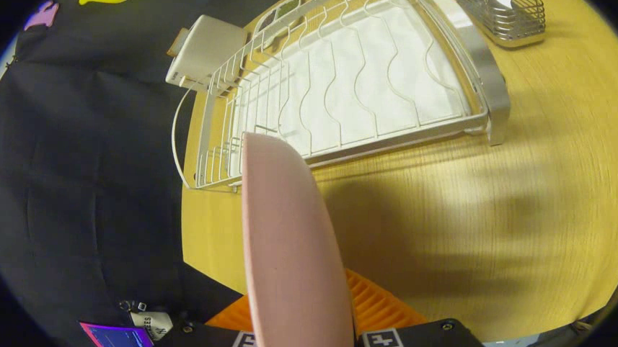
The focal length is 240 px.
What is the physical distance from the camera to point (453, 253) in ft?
0.57

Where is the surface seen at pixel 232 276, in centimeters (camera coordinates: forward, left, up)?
(41.6, 15.6, -23.6)

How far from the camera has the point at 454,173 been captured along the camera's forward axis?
0.18 metres

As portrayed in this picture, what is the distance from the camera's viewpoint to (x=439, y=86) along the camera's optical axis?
0.20m

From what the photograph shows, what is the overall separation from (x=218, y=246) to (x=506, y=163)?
0.51m

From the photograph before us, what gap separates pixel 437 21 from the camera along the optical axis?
0.603ft

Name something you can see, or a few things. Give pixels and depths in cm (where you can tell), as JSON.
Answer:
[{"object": "dish rack", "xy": [347, 80], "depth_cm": 27.7}, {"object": "wooden table", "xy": [499, 220], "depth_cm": 14.8}, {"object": "basket", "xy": [495, 4]}, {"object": "plate", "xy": [293, 271]}, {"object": "small white box", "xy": [203, 51], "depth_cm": 42.1}]

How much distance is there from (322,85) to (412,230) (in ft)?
0.79

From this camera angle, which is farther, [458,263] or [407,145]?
[407,145]

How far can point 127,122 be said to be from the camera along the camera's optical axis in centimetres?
79.5

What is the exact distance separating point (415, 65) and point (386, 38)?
2.74 inches

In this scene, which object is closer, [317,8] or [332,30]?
[332,30]

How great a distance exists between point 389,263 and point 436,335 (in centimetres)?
16.8

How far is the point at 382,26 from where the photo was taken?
24.7 centimetres

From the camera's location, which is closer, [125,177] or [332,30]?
[332,30]

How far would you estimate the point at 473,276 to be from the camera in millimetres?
154

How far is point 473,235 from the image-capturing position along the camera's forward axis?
6.43 inches

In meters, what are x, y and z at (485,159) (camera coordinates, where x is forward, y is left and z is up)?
(0.164, -0.153, 0.015)
